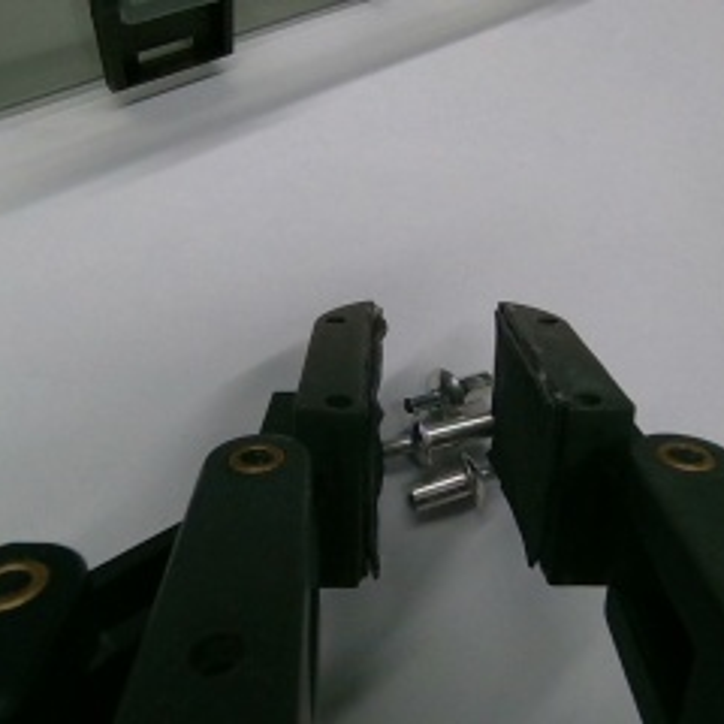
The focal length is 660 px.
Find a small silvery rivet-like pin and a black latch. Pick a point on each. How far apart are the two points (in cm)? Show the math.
Small silvery rivet-like pin: at (454, 490), depth ≈ 10.6 cm
Black latch: at (161, 37), depth ≈ 12.5 cm
Gap across the image ≈ 9.9 cm
Depth gap = 12.5 − 10.6 = 1.9 cm
Straight-line distance = √(gap across the image² + depth gap²) = √(9.9² + 1.9²) = 10.1 cm
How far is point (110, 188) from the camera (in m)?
0.125
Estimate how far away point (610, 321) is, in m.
0.133
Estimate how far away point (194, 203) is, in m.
0.127
